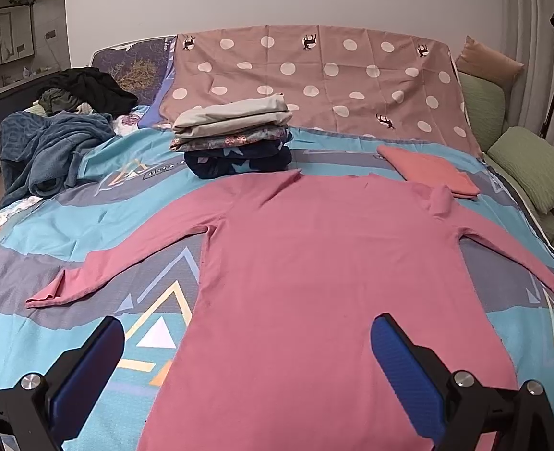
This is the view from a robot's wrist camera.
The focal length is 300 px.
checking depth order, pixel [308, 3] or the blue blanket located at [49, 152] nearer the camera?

The blue blanket located at [49, 152]

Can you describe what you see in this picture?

A pink long-sleeved garment is spread out on a bed with a blue and grey patterned cover, with folded clothes stacked behind it, other fabrics piled at the left, cushions at the right, and two black gripper jaws in the foreground.

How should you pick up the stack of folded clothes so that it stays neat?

Support it from underneath and keep it level.

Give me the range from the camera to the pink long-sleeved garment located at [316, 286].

Approx. 34.2 cm

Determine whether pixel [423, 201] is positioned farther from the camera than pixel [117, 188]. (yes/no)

No

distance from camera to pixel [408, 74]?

Approx. 116.4 cm

